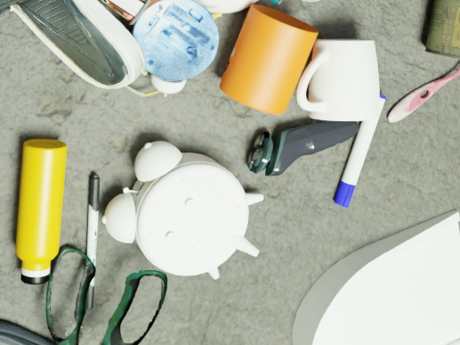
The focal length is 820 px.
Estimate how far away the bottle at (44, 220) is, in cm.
83.1
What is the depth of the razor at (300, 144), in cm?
94.6
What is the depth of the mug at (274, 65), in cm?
89.5
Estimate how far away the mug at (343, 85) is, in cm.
91.8
